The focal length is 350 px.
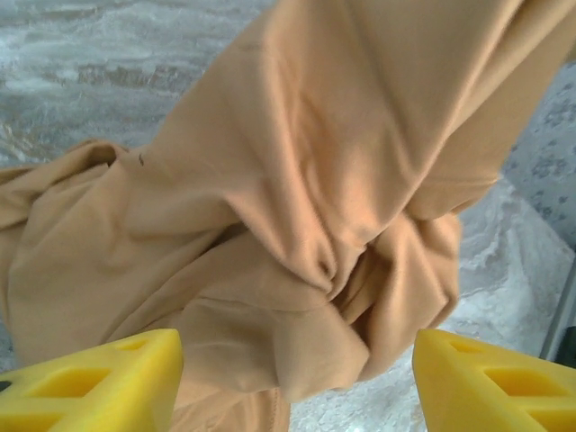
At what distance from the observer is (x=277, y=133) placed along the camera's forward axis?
0.105 metres

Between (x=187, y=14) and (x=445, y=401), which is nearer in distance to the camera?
(x=445, y=401)

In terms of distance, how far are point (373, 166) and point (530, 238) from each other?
0.513m

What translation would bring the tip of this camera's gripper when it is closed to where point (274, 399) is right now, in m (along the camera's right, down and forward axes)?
(-0.013, 0.092, 0.151)

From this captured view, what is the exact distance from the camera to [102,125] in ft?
0.994

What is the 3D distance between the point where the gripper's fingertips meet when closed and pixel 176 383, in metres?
0.033

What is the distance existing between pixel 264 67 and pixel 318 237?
2.12 inches

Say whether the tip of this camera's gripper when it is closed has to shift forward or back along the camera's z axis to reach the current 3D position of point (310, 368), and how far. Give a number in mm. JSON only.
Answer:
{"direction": "forward", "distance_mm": 30}

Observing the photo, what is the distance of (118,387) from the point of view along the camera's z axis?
6.4cm

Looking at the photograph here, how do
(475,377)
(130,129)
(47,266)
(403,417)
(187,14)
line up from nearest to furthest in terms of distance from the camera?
(475,377), (47,266), (403,417), (130,129), (187,14)

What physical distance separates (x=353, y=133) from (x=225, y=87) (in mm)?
48

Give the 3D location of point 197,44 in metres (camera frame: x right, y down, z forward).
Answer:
(-0.110, -0.199, 0.405)

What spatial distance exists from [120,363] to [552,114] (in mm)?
671

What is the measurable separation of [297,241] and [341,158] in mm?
28

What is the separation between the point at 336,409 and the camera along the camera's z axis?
0.885ft

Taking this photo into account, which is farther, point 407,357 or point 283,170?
point 407,357

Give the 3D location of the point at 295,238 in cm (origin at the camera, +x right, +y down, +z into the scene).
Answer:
(0.1, 0.6, 10.6)

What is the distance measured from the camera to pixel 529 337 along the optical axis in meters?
0.402

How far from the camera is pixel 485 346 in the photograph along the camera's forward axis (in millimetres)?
79

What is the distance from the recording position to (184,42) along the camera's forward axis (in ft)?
1.300

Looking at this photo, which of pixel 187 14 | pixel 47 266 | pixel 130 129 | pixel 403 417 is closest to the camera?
pixel 47 266

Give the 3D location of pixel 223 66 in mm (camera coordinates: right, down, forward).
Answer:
(-23, -51, 120)

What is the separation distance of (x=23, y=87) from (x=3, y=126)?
1.73 inches

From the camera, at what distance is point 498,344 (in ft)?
1.236

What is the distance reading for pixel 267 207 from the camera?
0.112 m

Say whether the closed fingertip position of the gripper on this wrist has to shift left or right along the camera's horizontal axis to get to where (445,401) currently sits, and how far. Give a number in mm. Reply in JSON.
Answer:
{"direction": "right", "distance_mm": 32}

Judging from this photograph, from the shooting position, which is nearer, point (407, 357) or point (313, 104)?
point (313, 104)
